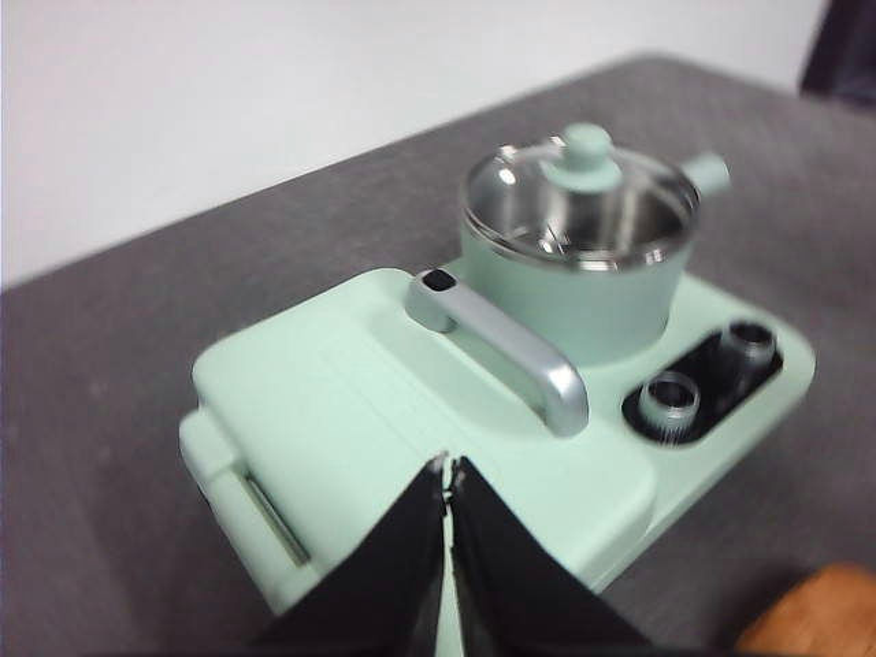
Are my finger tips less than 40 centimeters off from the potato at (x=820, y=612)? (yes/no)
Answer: yes
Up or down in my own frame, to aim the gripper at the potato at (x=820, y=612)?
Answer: down
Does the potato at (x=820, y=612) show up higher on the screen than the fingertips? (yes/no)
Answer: no
